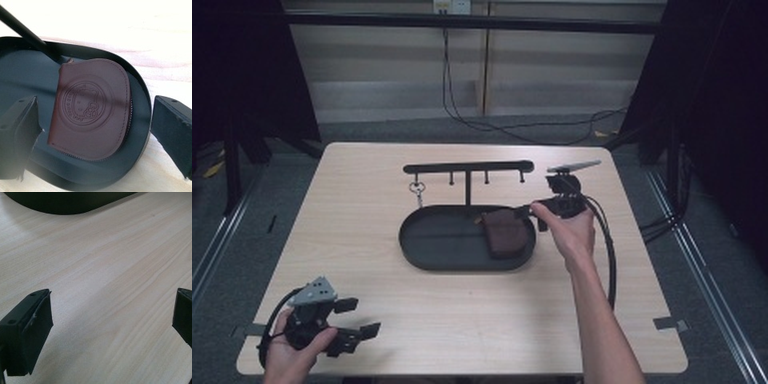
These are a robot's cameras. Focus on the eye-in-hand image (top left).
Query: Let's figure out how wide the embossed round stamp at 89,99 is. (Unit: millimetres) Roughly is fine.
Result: 46mm
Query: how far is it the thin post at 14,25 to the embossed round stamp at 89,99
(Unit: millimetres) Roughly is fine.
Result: 106mm
